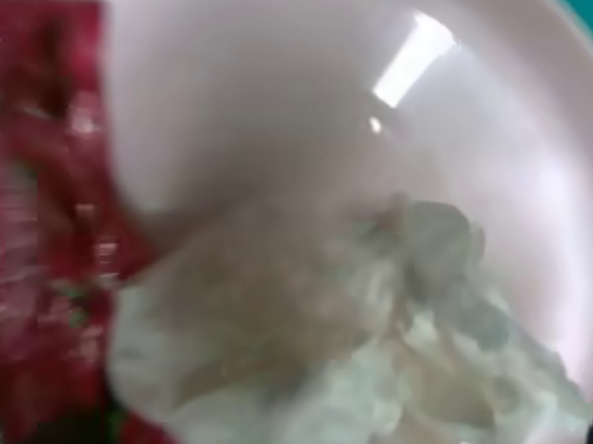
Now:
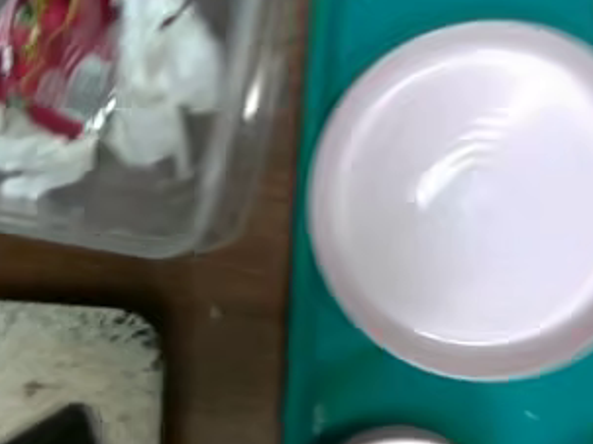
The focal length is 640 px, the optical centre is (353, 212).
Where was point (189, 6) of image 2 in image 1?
out of view
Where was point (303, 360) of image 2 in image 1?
out of view
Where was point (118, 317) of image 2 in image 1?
out of view
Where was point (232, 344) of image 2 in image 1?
out of view
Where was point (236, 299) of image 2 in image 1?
out of view
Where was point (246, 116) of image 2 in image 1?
out of view
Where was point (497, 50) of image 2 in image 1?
out of view
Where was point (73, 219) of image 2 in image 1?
out of view
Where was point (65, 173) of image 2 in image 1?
out of view
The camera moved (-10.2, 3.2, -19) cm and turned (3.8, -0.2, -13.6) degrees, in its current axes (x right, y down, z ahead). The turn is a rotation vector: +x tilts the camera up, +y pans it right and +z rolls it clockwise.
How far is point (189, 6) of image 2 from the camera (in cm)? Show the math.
Same point in image 1: out of view, so can't triangulate
Estimated depth ≈ 31.3 cm
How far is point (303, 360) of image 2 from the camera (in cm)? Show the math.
Same point in image 1: out of view, so can't triangulate
Estimated depth ≈ 35.1 cm
